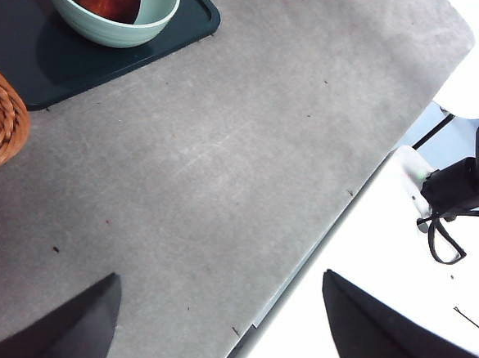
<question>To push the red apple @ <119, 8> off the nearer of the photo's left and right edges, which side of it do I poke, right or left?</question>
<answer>right</answer>
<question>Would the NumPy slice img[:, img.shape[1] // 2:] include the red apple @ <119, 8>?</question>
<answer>no</answer>
